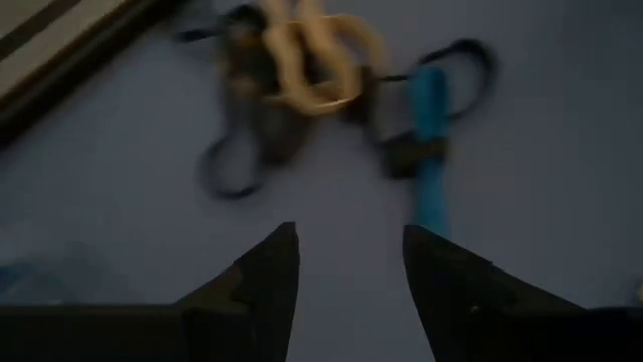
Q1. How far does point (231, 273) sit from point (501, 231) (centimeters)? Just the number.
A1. 25.3

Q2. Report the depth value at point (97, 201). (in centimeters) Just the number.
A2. 23.7

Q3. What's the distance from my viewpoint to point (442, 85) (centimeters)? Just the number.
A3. 27.0

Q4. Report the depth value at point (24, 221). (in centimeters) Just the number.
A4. 22.8

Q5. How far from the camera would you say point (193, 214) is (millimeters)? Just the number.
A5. 241

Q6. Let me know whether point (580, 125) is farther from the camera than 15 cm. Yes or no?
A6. yes

